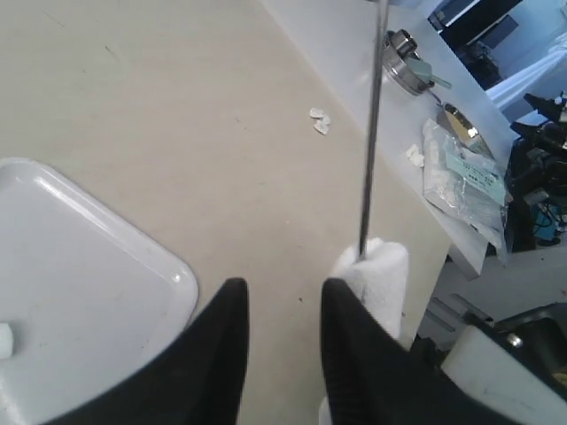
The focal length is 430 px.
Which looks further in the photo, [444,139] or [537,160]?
[537,160]

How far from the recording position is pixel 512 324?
18.19 inches

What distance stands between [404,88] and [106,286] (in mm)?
1059

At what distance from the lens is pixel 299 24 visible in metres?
0.98

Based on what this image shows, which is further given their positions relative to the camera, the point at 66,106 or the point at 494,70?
the point at 494,70

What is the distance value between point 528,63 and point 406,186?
4.93 m

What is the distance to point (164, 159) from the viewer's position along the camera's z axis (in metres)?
0.48

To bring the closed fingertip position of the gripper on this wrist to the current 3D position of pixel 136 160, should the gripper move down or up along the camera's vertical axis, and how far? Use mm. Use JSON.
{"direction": "up", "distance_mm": 65}

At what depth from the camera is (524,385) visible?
145 mm

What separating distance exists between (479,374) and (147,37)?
0.57 m

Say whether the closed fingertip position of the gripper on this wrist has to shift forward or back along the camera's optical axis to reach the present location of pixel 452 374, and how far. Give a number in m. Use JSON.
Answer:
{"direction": "forward", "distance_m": 0.043}

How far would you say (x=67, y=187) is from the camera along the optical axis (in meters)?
0.38

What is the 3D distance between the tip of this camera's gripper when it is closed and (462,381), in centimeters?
8.3

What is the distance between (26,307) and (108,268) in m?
0.07

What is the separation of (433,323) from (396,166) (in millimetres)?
1077

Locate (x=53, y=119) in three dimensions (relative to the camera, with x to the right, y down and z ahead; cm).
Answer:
(-21.8, -6.9, 41.9)

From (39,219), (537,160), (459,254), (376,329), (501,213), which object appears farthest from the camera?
(537,160)

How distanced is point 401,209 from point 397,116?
1.144ft

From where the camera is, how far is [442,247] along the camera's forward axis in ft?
2.68

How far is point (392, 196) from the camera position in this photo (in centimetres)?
80.6

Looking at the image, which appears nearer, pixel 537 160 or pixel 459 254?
pixel 459 254

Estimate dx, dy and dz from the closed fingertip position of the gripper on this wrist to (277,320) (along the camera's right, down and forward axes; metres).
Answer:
(-0.007, 0.103, 0.338)

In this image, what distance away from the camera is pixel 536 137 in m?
1.31

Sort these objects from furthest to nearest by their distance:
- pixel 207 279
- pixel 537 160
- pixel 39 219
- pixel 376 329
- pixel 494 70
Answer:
pixel 494 70
pixel 537 160
pixel 207 279
pixel 39 219
pixel 376 329

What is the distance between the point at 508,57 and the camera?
196.31 inches

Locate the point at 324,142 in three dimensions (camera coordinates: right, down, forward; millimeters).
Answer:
(72, -86, 750)

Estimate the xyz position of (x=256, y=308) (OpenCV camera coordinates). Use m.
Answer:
(-0.027, 0.119, 0.448)
